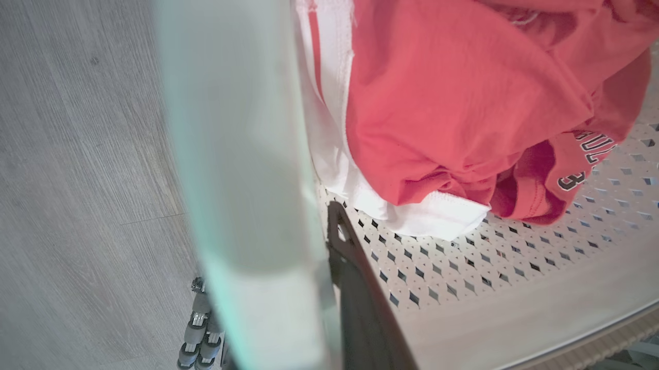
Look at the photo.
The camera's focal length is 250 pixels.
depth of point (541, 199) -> 168 mm
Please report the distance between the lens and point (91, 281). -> 422 mm
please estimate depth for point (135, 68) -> 324 mm
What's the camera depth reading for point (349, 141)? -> 108 mm
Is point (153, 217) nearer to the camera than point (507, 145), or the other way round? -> point (507, 145)
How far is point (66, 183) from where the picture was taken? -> 359 mm
